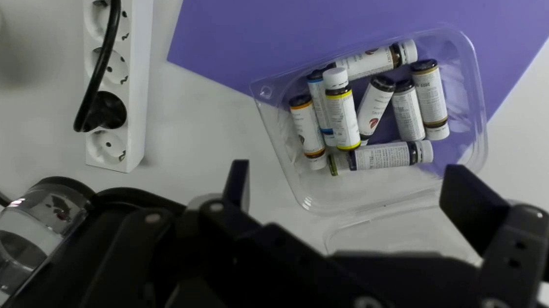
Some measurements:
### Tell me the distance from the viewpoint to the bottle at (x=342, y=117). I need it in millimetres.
327 mm

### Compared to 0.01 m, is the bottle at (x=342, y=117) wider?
Yes

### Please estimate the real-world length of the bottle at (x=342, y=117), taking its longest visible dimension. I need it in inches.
3.1 in

